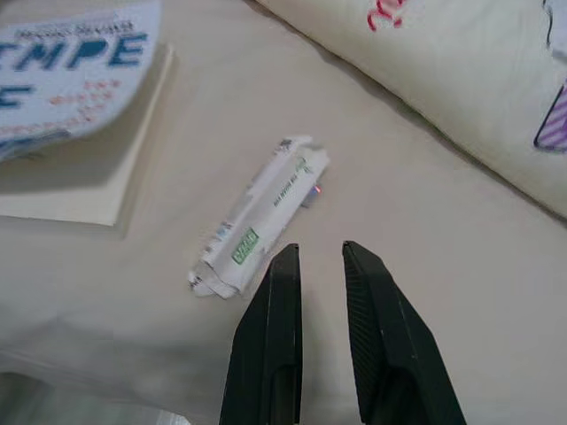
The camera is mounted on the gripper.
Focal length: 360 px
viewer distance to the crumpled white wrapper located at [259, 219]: 9 inches
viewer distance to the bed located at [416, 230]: 10 inches
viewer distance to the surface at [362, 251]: 4 inches
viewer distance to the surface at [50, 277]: 8 inches
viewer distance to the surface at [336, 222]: 10 inches
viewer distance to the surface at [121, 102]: 9 inches
